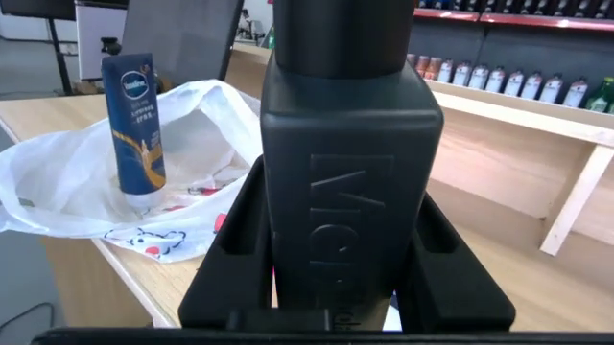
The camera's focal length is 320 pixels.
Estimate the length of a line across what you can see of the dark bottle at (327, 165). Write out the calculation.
True span ≈ 3.2 cm
Endpoints: (265, 165), (431, 165)
Span in the image = 431 - 265 = 166 px
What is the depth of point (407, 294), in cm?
8.2
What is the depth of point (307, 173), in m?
0.062
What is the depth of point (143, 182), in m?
0.393
